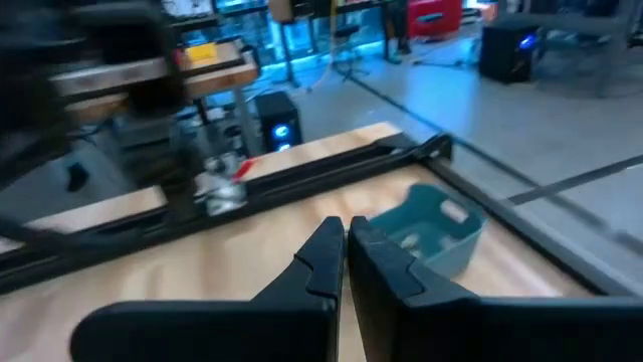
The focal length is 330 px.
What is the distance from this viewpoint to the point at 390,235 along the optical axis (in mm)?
390

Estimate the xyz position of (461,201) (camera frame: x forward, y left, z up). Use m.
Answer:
(0.352, -0.154, -0.025)

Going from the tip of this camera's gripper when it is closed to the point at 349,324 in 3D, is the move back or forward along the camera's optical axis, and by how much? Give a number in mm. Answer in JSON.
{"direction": "forward", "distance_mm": 202}

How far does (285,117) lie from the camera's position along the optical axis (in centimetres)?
189.3

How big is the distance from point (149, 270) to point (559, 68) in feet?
13.043

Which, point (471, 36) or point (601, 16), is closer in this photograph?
point (601, 16)

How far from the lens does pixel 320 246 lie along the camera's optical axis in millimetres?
81

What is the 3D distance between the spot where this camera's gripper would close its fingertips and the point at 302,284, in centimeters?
4.8

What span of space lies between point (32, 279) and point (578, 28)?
359.7 cm

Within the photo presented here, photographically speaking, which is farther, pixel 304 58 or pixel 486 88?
pixel 304 58

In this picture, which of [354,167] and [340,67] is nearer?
[354,167]

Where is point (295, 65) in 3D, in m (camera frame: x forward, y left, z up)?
(4.482, 0.323, 1.542)

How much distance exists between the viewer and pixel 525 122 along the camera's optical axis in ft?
7.745

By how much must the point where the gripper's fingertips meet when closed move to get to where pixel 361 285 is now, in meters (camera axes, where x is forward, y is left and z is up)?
(-0.023, 0.000, -0.010)

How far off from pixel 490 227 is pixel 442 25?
5164 millimetres

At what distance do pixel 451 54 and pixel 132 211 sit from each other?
4.332 m

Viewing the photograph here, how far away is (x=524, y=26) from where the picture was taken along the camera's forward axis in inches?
111.09

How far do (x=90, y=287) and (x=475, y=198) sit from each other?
50.5 centimetres

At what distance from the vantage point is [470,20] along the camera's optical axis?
5.060 metres

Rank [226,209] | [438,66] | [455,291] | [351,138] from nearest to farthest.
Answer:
[455,291]
[226,209]
[351,138]
[438,66]

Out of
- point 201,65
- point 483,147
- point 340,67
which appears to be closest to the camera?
point 201,65

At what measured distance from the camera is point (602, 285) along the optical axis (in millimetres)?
289

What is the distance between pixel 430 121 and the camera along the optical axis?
2629 millimetres

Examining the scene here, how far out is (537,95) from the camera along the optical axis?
2.750 metres

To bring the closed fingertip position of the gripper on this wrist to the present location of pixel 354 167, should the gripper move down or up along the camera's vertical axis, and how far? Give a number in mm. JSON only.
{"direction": "up", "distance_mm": 36}

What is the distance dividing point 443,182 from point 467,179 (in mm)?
35

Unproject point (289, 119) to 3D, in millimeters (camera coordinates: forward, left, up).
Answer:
(1903, 172, 344)
